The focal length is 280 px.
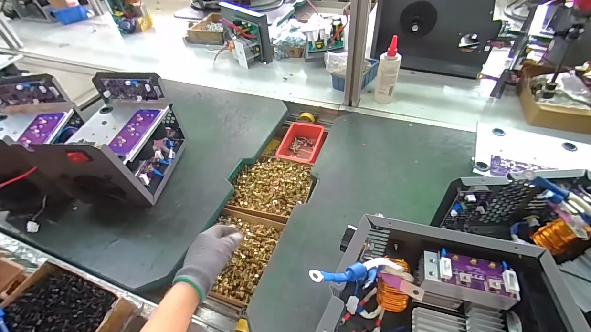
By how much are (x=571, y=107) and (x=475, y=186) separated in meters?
0.470

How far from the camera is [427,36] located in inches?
35.95

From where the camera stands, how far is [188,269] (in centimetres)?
42.4

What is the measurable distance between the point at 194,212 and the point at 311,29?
2.261 ft

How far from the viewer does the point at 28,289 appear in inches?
17.84

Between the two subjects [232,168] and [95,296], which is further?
[232,168]

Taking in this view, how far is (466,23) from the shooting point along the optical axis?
33.06 inches

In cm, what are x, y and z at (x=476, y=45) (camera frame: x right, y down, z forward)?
(54.6, -36.5, 84.9)

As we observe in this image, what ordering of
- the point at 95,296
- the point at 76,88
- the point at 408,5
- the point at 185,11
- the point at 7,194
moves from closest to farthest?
the point at 95,296 → the point at 7,194 → the point at 408,5 → the point at 76,88 → the point at 185,11

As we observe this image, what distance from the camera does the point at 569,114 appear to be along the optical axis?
617 millimetres

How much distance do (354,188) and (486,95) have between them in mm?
506

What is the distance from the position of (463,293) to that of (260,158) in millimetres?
498

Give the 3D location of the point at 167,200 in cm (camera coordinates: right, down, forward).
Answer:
(-26.4, 7.1, 59.3)

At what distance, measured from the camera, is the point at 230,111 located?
81.7 cm

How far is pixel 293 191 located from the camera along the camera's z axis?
0.640 metres

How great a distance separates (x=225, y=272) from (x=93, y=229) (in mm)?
281

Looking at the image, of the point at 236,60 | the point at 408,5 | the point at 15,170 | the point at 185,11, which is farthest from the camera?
the point at 185,11

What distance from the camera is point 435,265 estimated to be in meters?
0.352

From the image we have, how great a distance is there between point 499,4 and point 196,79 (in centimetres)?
131.6

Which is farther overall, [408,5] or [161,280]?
[408,5]

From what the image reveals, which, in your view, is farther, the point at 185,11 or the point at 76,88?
the point at 185,11

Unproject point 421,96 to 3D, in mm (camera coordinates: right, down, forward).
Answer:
(359, -198, 801)

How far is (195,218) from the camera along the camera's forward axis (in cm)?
56.3
